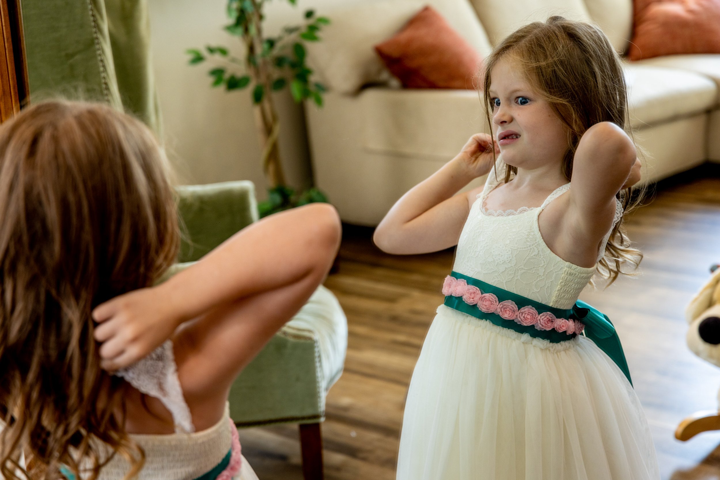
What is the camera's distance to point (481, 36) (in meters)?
3.45

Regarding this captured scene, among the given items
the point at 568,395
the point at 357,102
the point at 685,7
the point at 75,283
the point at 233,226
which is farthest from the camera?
the point at 685,7

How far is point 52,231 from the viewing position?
0.65 metres

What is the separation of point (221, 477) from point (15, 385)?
26cm

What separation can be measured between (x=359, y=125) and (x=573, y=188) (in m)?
2.38

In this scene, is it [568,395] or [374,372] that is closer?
[568,395]

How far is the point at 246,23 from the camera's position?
2.80m

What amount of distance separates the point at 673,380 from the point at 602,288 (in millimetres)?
655

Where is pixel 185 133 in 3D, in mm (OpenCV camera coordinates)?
(-770, -473, 3078)

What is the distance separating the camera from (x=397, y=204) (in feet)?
3.94

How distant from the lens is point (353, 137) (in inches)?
127

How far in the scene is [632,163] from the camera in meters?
0.82

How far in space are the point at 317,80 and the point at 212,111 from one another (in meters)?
0.50

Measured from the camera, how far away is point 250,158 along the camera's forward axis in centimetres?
338

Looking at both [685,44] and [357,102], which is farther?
[685,44]

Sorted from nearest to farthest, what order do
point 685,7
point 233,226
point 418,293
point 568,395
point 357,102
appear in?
point 568,395
point 233,226
point 418,293
point 357,102
point 685,7

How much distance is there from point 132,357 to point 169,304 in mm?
59

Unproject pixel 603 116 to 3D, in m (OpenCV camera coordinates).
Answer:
(0.35, -0.18, 1.00)

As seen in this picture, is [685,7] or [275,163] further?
[685,7]

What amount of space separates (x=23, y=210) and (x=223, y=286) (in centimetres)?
19

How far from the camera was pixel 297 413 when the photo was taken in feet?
4.98

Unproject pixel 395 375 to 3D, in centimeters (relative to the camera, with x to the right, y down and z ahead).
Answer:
(11, 41, 211)

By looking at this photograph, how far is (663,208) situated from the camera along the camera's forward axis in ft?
11.8
